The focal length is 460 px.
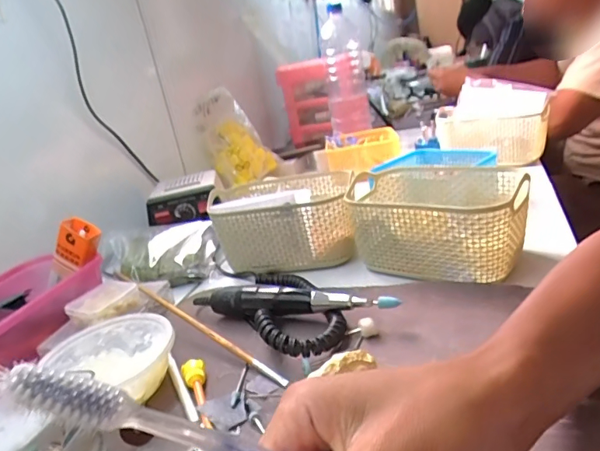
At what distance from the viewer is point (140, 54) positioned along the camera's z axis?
0.804 m

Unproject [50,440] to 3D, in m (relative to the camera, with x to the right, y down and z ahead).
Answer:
(-0.170, 0.147, 0.312)

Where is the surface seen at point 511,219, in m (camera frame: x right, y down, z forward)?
(0.180, -0.005, 0.389)

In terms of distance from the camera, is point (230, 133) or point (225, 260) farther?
point (230, 133)

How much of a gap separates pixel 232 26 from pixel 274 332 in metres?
0.891

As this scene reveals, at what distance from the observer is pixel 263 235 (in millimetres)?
501

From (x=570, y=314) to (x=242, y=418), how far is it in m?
0.213

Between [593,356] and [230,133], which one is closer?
[593,356]

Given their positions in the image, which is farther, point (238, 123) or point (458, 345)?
point (238, 123)

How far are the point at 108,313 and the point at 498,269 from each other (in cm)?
35.8

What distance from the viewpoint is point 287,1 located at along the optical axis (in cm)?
140.0

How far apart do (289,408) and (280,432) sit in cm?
1.0

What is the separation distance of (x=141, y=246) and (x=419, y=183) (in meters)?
0.349

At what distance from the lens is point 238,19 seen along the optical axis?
3.438 feet

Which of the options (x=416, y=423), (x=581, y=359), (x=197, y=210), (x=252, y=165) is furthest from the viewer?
(x=252, y=165)

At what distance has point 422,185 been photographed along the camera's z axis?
1.707ft

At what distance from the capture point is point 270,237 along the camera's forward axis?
0.501 meters

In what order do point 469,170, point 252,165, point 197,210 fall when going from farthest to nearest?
1. point 252,165
2. point 197,210
3. point 469,170

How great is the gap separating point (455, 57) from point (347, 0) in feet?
2.300

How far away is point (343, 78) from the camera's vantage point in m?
1.009

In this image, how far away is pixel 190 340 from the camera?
16.88 inches

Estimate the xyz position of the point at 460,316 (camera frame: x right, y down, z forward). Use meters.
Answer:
(0.133, 0.075, 0.378)

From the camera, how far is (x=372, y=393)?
18.7 cm
